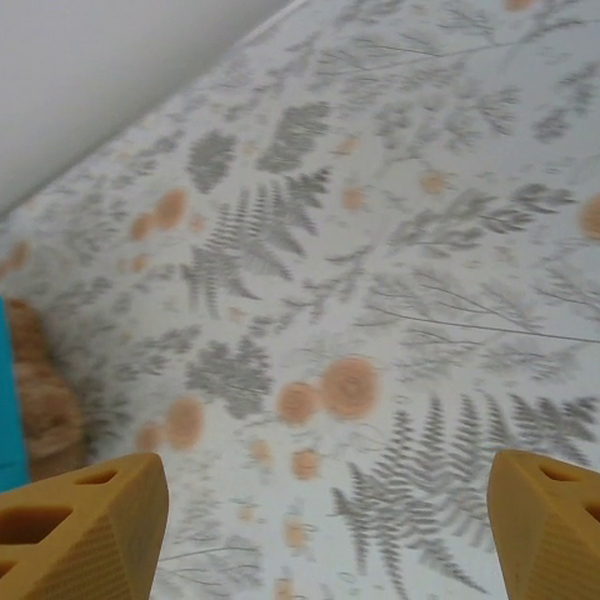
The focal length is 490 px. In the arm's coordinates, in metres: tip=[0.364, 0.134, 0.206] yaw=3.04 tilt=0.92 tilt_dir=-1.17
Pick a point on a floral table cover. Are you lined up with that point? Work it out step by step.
Floral table cover: pixel (408, 244)
Spot straight below the gripper: (533, 464)
Offset right in the image ≈ -0.057 m
Offset up in the image ≈ 0.133 m
Image right, in the arm's axes = (cos(yaw), sin(yaw)) = (cos(3.04), sin(3.04)) = (-0.995, 0.101)
Image up, in the arm's axes = (-sin(yaw), cos(yaw)) = (-0.101, -0.995)
Move = offset right · image right + offset up · image up = -0.057 · (-0.995, 0.101) + 0.133 · (-0.101, -0.995) = (0.043, -0.138) m
Target = tip + move = (0.364, 0.134) + (0.043, -0.138) = (0.407, -0.004) m
Length of the move = √(0.043² + (-0.138)²) = 0.145 m
Lined up (within 0.02 m)? 0.145 ≥ 0.02, so no
